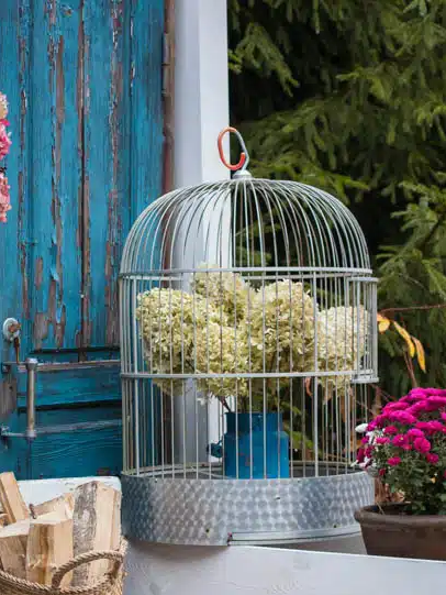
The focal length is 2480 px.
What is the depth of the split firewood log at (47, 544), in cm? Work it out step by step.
Opposite edges: (49, 514), (49, 585)
Actual size ≈ 16.8 cm
Apparent size = 585 - 514 = 71 px
Depth = focal length × actual size / apparent size = 2480 × 16.8 / 71 = 586.8 cm
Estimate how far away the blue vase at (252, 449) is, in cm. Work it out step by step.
Opposite edges: (222, 446), (289, 446)
Actual size ≈ 18.7 cm
Apparent size = 289 - 222 = 67 px
Depth = focal length × actual size / apparent size = 2480 × 18.7 / 67 = 692.2 cm
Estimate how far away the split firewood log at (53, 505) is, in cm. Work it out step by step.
Opposite edges: (31, 506), (74, 504)
Actual size ≈ 10.6 cm
Apparent size = √((74 - 31)² + (506 - 504)²) = 43 px
Depth = focal length × actual size / apparent size = 2480 × 10.6 / 43 = 611.3 cm
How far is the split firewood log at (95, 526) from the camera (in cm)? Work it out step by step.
Opposite edges: (97, 479), (93, 585)
Actual size ≈ 26.7 cm
Apparent size = √((97 - 93)² + (585 - 479)²) = 106 px
Depth = focal length × actual size / apparent size = 2480 × 26.7 / 106 = 624.7 cm
